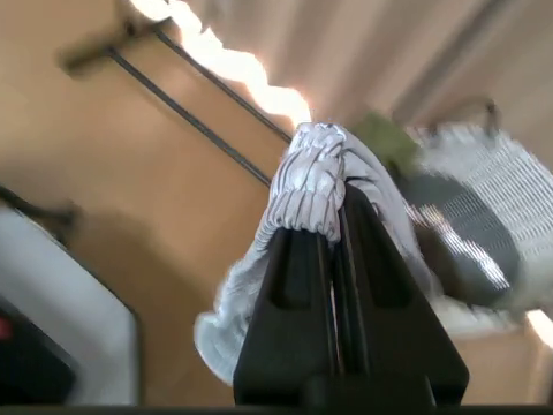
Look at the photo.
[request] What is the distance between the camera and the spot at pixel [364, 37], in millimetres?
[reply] 832 mm
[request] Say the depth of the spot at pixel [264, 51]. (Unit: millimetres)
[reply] 1012 mm
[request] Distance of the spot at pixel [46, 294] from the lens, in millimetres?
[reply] 506 mm
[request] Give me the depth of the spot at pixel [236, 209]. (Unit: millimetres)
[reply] 893 mm
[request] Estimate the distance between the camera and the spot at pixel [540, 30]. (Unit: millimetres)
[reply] 629 mm
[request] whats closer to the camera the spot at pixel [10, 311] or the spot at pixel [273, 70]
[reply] the spot at pixel [10, 311]
